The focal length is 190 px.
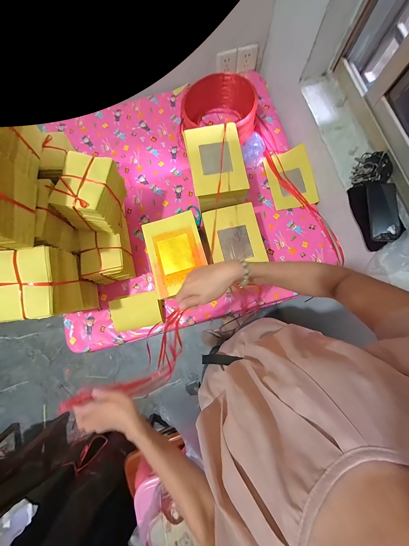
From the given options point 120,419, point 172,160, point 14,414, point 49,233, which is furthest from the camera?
point 14,414

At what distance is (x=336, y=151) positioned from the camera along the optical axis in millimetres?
615

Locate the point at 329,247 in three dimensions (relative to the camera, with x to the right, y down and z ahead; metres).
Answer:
(0.441, -0.090, 0.684)

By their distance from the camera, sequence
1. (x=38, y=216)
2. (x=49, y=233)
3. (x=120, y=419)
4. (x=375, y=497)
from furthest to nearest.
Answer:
(x=49, y=233) → (x=38, y=216) → (x=120, y=419) → (x=375, y=497)

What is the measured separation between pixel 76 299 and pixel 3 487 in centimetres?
137.4

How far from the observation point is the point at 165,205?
0.752 m

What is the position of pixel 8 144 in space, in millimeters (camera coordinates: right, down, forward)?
(-399, -261, 394)

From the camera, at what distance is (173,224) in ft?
1.891

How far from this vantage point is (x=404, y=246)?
18.83 inches

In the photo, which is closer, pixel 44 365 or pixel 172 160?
pixel 172 160

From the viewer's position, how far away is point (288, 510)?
14.9 cm

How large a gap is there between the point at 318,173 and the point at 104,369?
5.212 feet

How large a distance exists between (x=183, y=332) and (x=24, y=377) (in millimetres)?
1106

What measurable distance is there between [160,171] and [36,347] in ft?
4.804

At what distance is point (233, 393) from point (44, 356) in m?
1.575

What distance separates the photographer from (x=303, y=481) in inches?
6.20

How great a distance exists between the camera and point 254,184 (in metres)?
0.746

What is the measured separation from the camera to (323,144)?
2.097ft

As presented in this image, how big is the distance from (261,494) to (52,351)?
1.595m

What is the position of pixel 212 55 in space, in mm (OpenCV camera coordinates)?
(34, -961, 856)

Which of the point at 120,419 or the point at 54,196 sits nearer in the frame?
the point at 120,419

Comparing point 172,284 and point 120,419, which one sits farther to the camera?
point 172,284

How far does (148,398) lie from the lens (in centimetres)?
125.3
